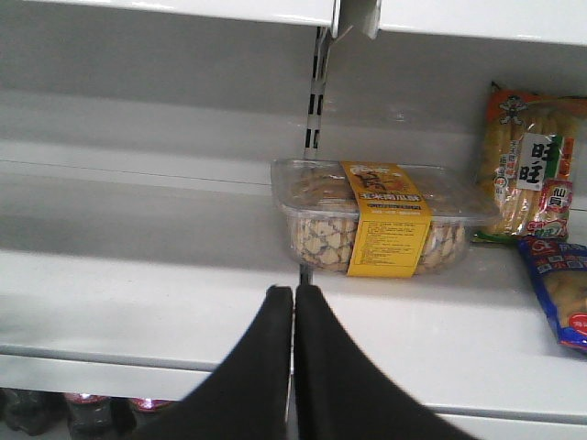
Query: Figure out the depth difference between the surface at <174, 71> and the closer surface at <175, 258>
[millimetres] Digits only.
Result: 105
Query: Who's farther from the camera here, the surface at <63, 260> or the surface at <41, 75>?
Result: surface at <41, 75>
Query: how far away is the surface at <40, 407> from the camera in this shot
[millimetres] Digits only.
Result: 581
